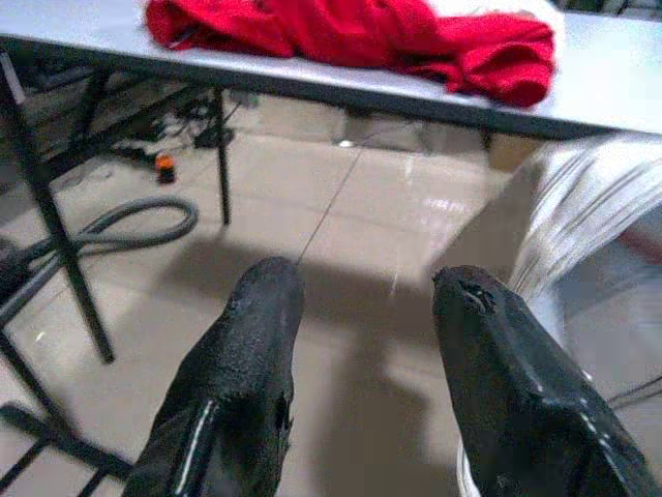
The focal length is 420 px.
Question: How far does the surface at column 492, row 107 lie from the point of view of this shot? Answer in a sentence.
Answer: From the lens, the surface at column 492, row 107 is about 36.3 cm away.

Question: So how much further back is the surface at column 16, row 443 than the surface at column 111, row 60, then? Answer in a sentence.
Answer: The depth offset of the surface at column 16, row 443 relative to the surface at column 111, row 60 is 35.6 cm.

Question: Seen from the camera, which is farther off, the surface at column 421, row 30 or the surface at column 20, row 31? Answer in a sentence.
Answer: Of the two, the surface at column 421, row 30 and the surface at column 20, row 31, the farther is the surface at column 20, row 31.

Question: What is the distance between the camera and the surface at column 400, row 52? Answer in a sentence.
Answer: From where the picture was taken, the surface at column 400, row 52 is about 39.7 cm away.

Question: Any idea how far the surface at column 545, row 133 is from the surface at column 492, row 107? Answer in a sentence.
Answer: The segment joining the surface at column 545, row 133 and the surface at column 492, row 107 has a length of 5.3 cm.

